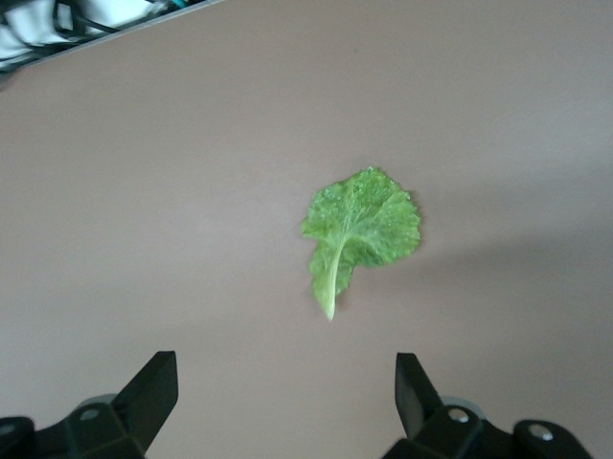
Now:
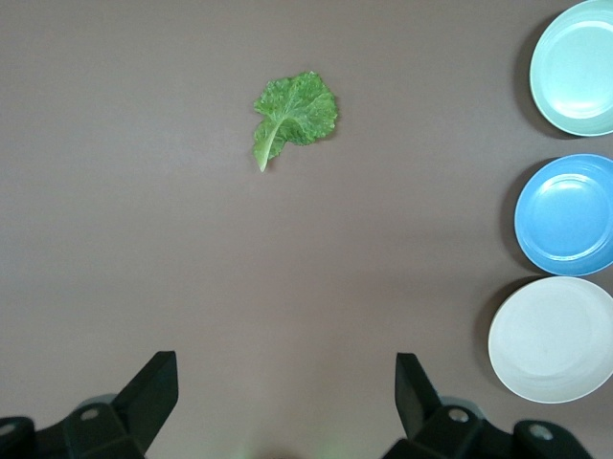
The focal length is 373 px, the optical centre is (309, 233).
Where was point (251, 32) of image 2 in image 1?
[278, 135]
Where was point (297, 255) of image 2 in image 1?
hidden
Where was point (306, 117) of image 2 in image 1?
[376, 232]
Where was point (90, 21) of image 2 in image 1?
[89, 172]
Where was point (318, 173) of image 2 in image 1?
[409, 301]
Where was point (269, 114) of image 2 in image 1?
[324, 237]
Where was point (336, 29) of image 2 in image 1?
[392, 102]
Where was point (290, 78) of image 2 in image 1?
[343, 182]
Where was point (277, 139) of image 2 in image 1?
[342, 267]
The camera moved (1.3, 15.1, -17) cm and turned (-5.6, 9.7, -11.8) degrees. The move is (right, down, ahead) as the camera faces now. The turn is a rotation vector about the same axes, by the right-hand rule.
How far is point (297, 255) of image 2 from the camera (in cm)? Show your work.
Same point in image 1: hidden, so can't triangulate
Depth ≈ 63.9 cm
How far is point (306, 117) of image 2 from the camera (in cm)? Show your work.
Same point in image 1: (376, 232)
Lens distortion: small
Without the rotation = (376, 232) rotated by (5.6, -9.7, 11.8) degrees = (315, 203)
Shift in y = 203 − 117 = 86 px
Pixels from centre = 203 − 233 = -30 px
Depth = (focal length × move down − pixels from centre × move ahead) ÷ shift = (373 × 15.1 − (-30) × (-17)) ÷ 86 = (5632.3 − 510) ÷ 86 = 5122.3 ÷ 86 = 59.6 cm
